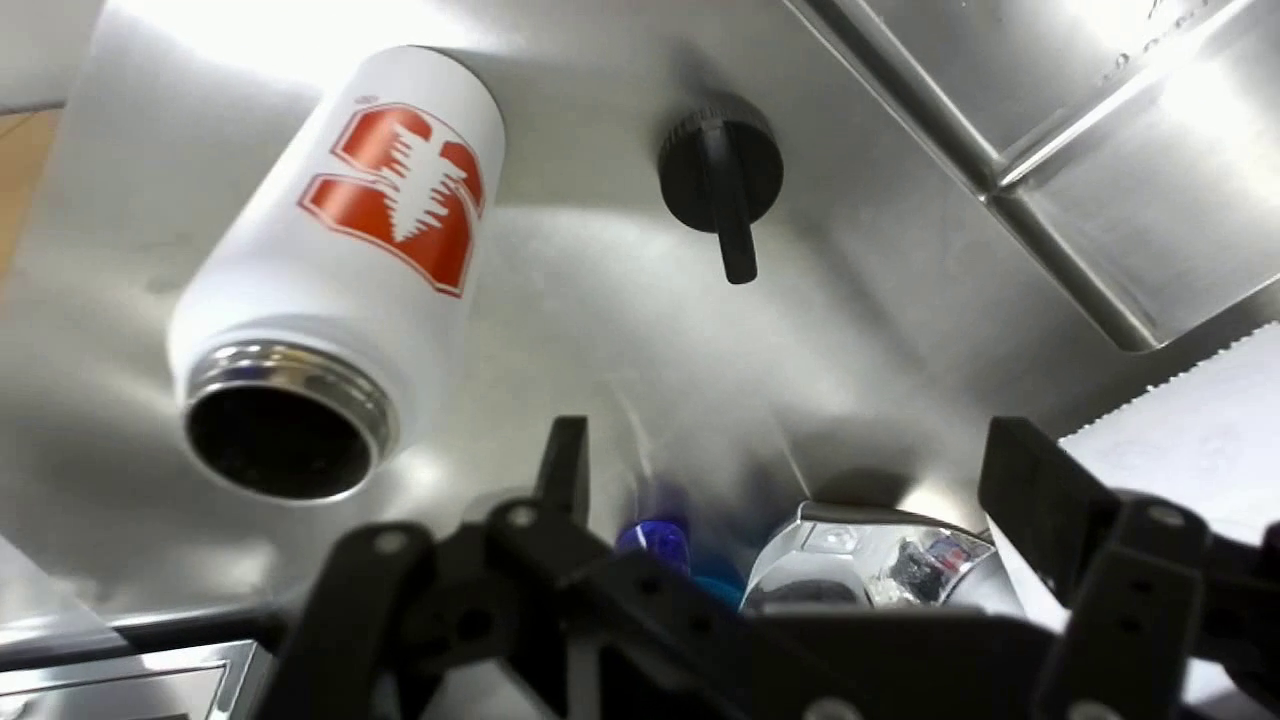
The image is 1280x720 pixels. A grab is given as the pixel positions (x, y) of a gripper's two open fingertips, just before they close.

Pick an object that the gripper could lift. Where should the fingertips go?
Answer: [[699, 241], [766, 228]]

